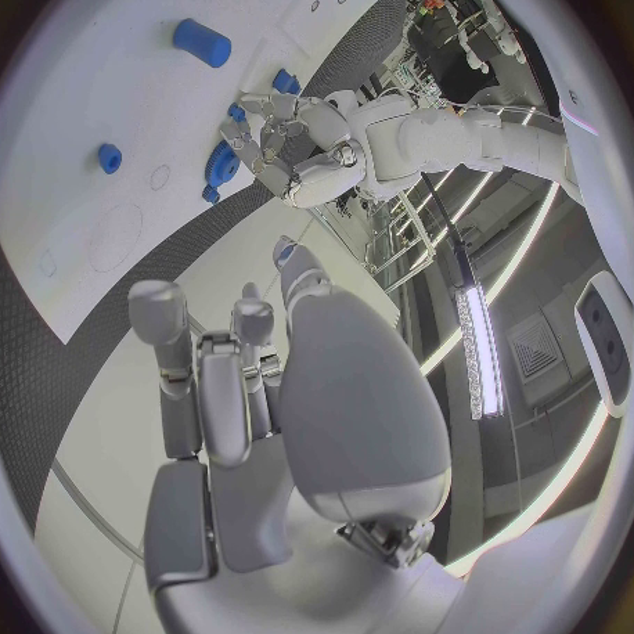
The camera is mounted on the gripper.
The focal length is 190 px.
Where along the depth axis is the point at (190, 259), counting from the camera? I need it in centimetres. roughly 32.8 centimetres
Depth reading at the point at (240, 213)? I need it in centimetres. roughly 44.6 centimetres
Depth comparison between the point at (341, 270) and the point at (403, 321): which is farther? the point at (403, 321)
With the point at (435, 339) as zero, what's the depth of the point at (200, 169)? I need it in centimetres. roughly -179.8 centimetres
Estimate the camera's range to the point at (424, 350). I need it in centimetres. roughly 203.2 centimetres
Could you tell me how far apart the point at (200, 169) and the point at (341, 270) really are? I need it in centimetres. roughly 103.1 centimetres
